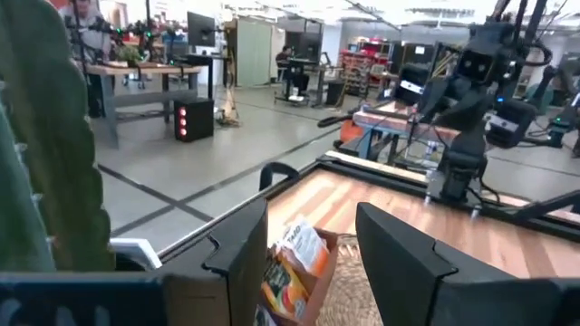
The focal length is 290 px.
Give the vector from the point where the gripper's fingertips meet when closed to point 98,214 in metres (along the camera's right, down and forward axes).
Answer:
(-0.149, 0.015, 0.099)

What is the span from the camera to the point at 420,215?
69.6 centimetres

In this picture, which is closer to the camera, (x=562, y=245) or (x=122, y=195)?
(x=562, y=245)

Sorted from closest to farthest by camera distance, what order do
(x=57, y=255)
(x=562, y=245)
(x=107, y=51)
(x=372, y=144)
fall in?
(x=57, y=255) → (x=562, y=245) → (x=372, y=144) → (x=107, y=51)

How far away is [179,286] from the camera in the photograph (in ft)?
0.119

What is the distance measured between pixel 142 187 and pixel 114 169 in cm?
51.9

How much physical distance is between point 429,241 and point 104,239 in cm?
22.6

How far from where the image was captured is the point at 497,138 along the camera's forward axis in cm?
41.2

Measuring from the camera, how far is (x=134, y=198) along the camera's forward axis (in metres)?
2.356

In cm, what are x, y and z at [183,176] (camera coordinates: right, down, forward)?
(-106.0, 8.9, 285.6)

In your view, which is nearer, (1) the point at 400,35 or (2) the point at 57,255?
(2) the point at 57,255

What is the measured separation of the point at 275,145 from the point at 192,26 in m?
2.092

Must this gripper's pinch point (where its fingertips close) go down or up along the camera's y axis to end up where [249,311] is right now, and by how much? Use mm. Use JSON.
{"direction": "down", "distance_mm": 19}

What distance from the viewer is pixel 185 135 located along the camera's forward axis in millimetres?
3770

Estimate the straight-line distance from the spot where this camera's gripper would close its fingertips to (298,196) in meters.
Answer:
0.615

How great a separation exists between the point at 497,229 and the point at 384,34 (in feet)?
16.502

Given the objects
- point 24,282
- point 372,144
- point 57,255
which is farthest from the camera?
point 372,144

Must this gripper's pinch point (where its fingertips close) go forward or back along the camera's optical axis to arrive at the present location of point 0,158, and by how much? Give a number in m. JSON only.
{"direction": "forward", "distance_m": 0.051}

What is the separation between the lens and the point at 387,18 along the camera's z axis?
477.3 cm

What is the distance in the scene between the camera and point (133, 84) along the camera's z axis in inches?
150.66

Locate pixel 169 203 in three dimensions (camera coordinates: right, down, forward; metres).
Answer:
(-0.981, 0.289, 2.327)

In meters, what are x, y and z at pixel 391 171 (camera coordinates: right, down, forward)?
(0.311, 0.014, 0.923)

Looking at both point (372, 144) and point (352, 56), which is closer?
point (372, 144)

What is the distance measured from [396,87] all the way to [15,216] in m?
0.493

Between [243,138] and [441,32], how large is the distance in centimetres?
354.7

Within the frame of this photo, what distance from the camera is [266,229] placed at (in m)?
0.095

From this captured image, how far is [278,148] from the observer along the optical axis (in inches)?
152.87
